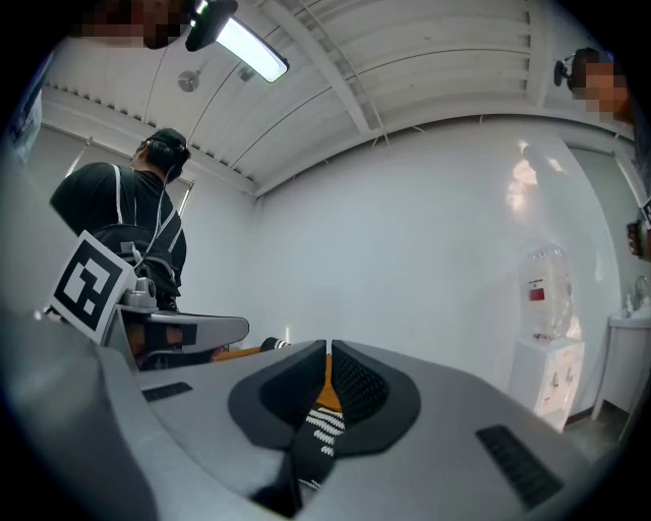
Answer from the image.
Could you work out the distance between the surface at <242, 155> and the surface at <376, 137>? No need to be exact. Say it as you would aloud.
One hundred seventy-two centimetres
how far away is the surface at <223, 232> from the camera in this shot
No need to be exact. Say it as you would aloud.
One hundred ninety-two centimetres
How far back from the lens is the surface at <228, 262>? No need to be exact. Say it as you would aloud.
One hundred ninety-seven centimetres
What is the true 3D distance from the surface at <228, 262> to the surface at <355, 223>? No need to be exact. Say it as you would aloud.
One hundred eighty-one centimetres
